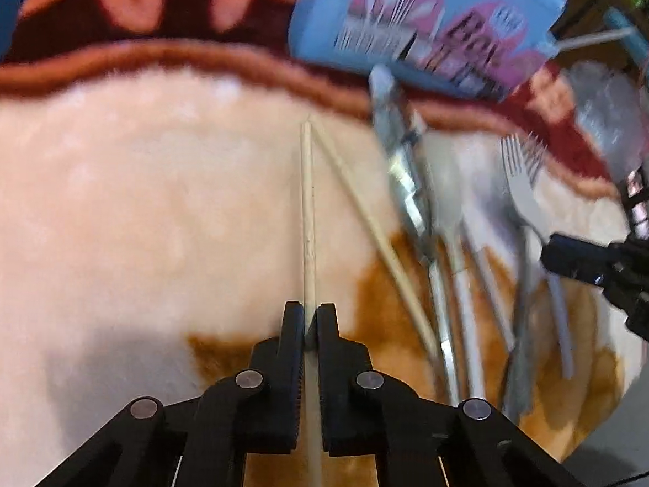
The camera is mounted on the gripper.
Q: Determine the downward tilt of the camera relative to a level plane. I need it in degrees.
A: approximately 65 deg
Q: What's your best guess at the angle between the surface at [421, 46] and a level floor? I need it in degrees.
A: approximately 88 deg
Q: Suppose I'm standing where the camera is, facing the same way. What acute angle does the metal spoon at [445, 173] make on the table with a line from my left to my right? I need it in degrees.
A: approximately 84 deg
